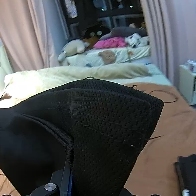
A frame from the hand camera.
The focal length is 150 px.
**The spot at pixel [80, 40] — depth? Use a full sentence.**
Seen from the camera, the spot at pixel [80, 40] lies at a depth of 179.2 centimeters.

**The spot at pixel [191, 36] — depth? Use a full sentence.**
Seen from the camera, the spot at pixel [191, 36] lies at a depth of 136.8 centimeters.

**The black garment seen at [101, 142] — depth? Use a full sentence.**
Seen from the camera, the black garment seen at [101, 142] lies at a depth of 7.0 centimeters.

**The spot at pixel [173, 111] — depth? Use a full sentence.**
Seen from the camera, the spot at pixel [173, 111] lies at a depth of 73.2 centimeters.

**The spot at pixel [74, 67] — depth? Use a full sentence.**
Seen from the camera, the spot at pixel [74, 67] lies at a depth of 139.2 centimeters.

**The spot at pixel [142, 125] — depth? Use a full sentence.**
Seen from the camera, the spot at pixel [142, 125] lies at a depth of 6.3 centimeters.

